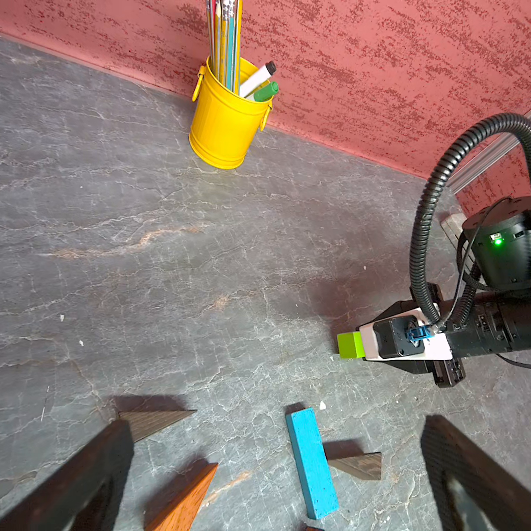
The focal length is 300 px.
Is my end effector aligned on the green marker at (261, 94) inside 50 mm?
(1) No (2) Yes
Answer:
1
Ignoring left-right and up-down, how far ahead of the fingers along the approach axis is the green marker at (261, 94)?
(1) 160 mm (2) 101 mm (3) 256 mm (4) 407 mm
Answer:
4
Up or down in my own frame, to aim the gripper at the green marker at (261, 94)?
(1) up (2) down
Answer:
1
